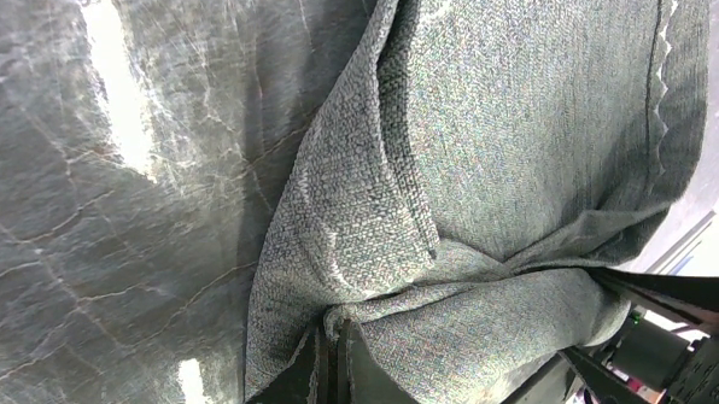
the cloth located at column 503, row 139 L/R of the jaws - Right
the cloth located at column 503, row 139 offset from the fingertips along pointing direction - 0.067 meters
